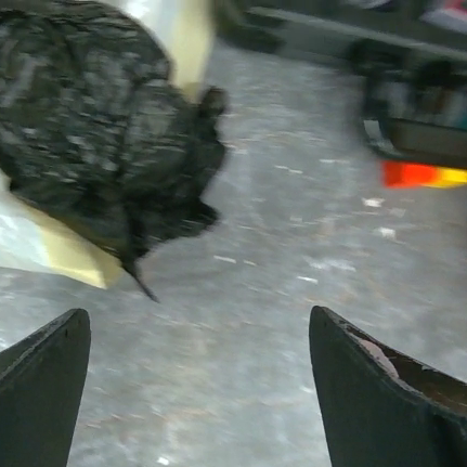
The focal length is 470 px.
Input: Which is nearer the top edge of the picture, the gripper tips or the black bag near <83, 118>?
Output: the black bag near <83, 118>
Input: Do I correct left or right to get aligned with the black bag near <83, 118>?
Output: left
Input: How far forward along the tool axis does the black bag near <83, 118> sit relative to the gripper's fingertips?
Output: 0.129 m
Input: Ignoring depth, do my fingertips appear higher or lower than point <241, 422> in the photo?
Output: higher
